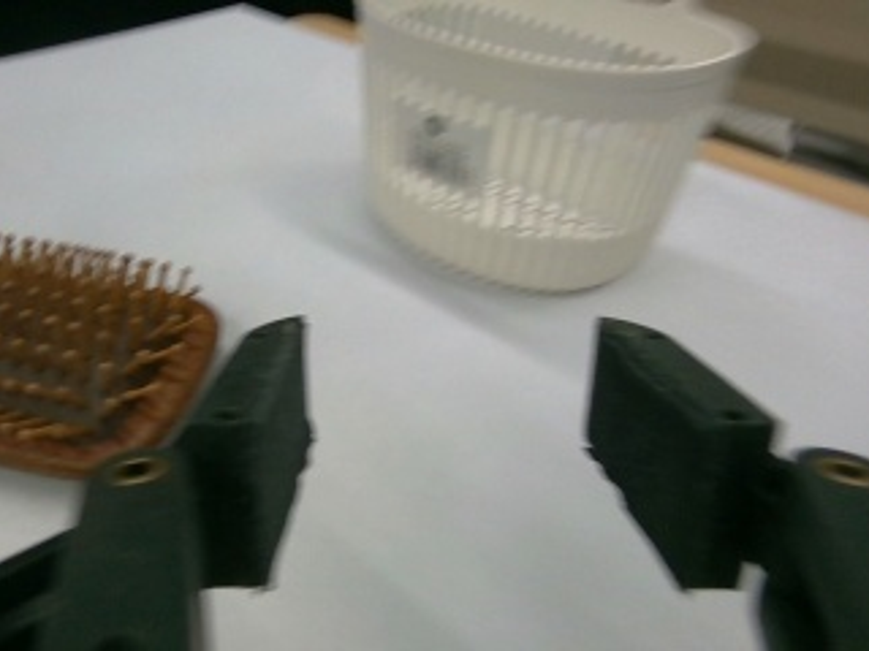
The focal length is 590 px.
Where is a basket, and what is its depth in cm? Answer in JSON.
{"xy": [544, 101], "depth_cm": 20.0}
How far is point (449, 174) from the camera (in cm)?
23.7
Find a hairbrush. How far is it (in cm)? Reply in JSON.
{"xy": [20, 345], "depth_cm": 19.1}
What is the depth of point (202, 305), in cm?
22.0
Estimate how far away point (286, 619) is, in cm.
15.4
